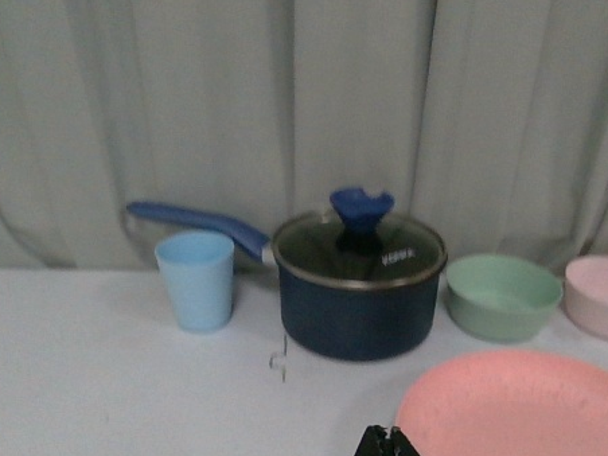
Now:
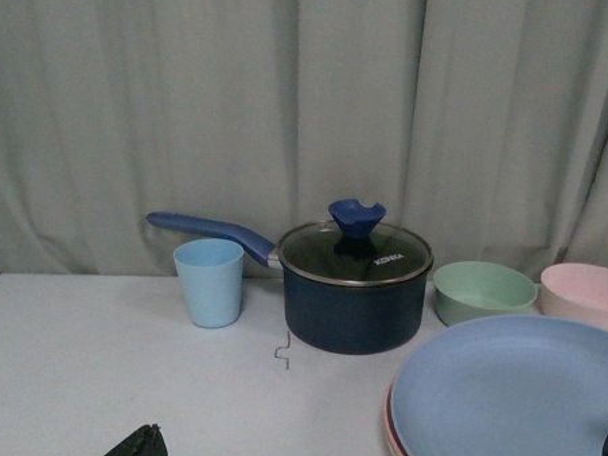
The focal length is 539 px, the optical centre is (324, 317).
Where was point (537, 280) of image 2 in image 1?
[561, 275]
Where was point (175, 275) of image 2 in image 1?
[159, 272]
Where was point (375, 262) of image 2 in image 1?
[382, 260]
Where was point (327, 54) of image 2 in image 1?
[327, 20]
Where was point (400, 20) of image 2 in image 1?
out of view
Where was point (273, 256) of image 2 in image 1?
[268, 251]
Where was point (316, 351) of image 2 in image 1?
[316, 359]
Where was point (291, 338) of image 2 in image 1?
[288, 343]
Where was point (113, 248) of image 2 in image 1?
[91, 241]
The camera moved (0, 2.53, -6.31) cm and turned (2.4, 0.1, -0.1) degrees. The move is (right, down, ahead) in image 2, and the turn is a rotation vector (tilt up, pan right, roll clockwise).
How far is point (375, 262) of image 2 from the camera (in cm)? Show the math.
In image 1: (382, 260)
Lens distortion: small
Without the rotation = (382, 260) rotated by (-2.4, -0.1, 0.1) degrees = (381, 283)
Disparity in y = 283 - 262 = 21 px
Pixels from centre = 283 - 317 = -34 px
Depth = (focal length × move down - pixels from centre × move ahead) / disparity = (539 × 2.53 - (-34) × (-6.31)) / 21 = (1363.67 - 214.54) / 21 = 1149.13 / 21 = 54.7 cm
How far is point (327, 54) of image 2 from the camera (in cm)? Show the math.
In image 1: (327, 20)
Lens distortion: small
Without the rotation = (327, 20) rotated by (-2.4, -0.1, 0.1) degrees = (326, 49)
Disparity in y = 49 - 54 = -5 px, too small to triangulate
Depth by eye ≈ 54.1 cm
